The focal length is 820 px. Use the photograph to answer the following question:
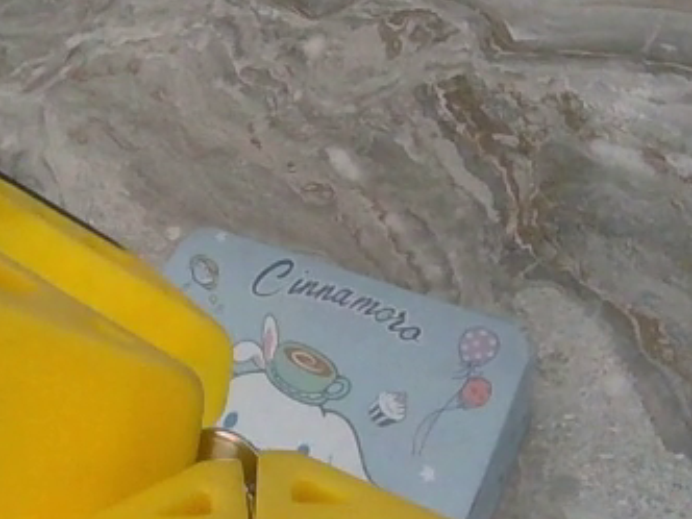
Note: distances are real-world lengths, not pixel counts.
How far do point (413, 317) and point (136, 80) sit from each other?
33.5 cm

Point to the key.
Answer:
(238, 447)

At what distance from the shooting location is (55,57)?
0.622 meters

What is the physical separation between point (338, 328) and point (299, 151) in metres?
0.190

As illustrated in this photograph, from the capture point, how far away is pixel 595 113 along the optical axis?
19.26 inches

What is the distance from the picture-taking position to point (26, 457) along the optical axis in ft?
0.253

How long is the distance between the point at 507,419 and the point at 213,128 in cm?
30.2

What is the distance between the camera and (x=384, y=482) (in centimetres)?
32.1

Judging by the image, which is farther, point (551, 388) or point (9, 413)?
point (551, 388)

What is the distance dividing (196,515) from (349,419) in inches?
10.27

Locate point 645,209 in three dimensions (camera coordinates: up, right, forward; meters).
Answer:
(0.027, 0.156, 0.450)

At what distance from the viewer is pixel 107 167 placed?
54.3 centimetres

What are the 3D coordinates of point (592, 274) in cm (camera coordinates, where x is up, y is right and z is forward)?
(-0.6, 12.4, 43.6)

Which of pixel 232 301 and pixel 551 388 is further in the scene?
pixel 551 388

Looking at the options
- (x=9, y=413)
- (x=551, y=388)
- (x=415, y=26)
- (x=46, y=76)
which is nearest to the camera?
(x=9, y=413)

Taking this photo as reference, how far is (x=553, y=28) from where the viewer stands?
20.96 inches

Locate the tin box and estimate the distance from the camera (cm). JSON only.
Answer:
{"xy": [413, 357], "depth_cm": 34.6}

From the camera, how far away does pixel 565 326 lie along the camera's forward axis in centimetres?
42.3

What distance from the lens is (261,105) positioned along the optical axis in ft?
1.796
